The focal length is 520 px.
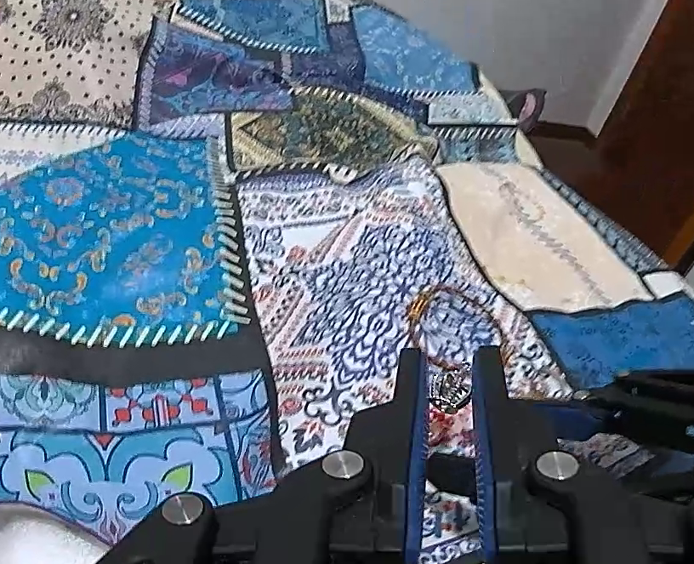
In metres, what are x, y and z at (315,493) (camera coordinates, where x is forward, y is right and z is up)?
(0.078, -0.006, -0.033)

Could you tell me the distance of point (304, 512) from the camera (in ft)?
0.242

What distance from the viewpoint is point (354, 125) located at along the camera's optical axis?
22.24 inches

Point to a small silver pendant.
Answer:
(449, 388)

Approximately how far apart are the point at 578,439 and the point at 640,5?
90.96 inches

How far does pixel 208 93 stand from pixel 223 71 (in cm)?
4.2

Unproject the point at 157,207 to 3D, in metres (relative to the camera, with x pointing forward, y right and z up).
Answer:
(0.363, -0.140, 0.050)

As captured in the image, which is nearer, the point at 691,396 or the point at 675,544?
the point at 675,544

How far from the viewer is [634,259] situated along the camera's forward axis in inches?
17.25

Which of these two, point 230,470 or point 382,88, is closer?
point 230,470

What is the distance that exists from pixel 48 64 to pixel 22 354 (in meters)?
0.415

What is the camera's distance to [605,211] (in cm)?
197.1

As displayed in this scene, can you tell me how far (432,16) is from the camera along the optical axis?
1597 mm

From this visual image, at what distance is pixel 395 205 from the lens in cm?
37.3

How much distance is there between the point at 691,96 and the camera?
162.1cm

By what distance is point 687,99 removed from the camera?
5.401ft

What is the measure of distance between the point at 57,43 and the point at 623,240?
2.201 feet

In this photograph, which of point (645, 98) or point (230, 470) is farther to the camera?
point (645, 98)
